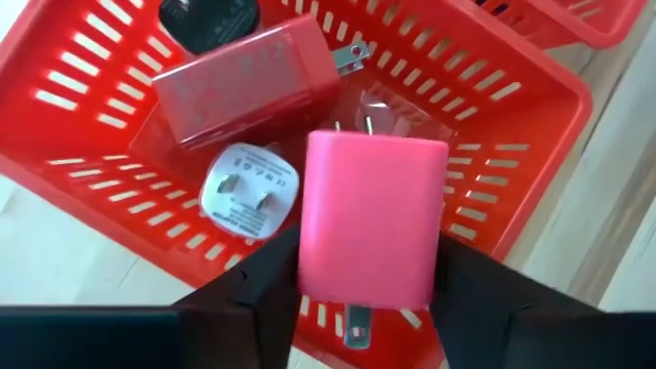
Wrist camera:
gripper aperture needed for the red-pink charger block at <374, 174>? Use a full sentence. The span of the red-pink charger block at <374, 174> from edge to edge is 3.1 cm.
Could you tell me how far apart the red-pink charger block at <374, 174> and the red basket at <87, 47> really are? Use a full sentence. A straight line from the red-pink charger block at <374, 174> to the red basket at <87, 47> would be 10.5 cm long.
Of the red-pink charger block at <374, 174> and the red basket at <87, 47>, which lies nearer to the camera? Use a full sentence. Of the red-pink charger block at <374, 174> and the red basket at <87, 47>, the shallower in depth is the red-pink charger block.
